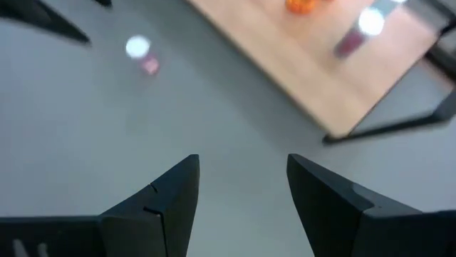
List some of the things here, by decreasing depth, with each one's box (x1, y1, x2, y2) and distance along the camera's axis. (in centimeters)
- wooden board: [188, 0, 437, 137], 29.3 cm
- small bottle with white cap: [125, 35, 160, 75], 28.1 cm
- small bottle with white cap: [334, 7, 385, 59], 23.0 cm

